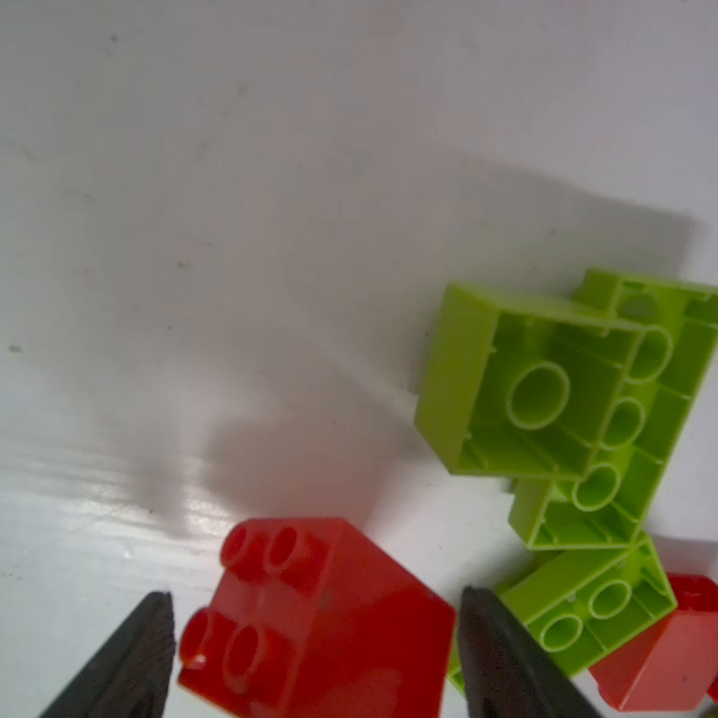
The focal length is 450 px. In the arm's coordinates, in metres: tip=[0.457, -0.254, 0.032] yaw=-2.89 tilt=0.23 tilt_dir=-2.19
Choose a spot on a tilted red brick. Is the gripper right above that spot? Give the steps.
Tilted red brick: at (333, 652)
Going straight down, the gripper lands at: (317, 620)
Gap right in the image ≈ 0.001 m
Gap up in the image ≈ 0.007 m, ignoring height (the point only appears below the landing spot because of the viewpoint)
Image right, in the arm's axes = (cos(yaw), sin(yaw)) = (cos(-2.89), sin(-2.89)) = (-0.969, -0.249)
Image up, in the arm's axes = (-sin(yaw), cos(yaw)) = (0.249, -0.969)
Move = gap right · image right + gap up · image up = 0.001 · (-0.969, -0.249) + 0.007 · (0.249, -0.969) = (0.001, -0.007) m
Target = tip + move = (0.457, -0.254) + (0.001, -0.007) = (0.458, -0.261) m
Distance to move = √(0.001² + (-0.007)²) = 0.007 m
Lined up (within 0.02 m)? 0.007 < 0.02, so yes
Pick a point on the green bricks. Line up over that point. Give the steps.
Green bricks: at (536, 395)
Going straight down, the gripper lands at: (317, 620)
Gap right in the image ≈ 0.045 m
Gap up in the image ≈ 0.043 m
Image right, in the arm's axes = (cos(yaw), sin(yaw)) = (cos(-2.89), sin(-2.89)) = (-0.969, -0.249)
Image up, in the arm's axes = (-sin(yaw), cos(yaw)) = (0.249, -0.969)
Move = gap right · image right + gap up · image up = 0.045 · (-0.969, -0.249) + 0.043 · (0.249, -0.969) = (-0.033, -0.053) m
Target = tip + move = (0.457, -0.254) + (-0.033, -0.053) = (0.424, -0.307) m
Distance to move = √((-0.033)² + (-0.053)²) = 0.062 m
Lined up already (within 0.02 m)? 0.062 ≥ 0.02, so no
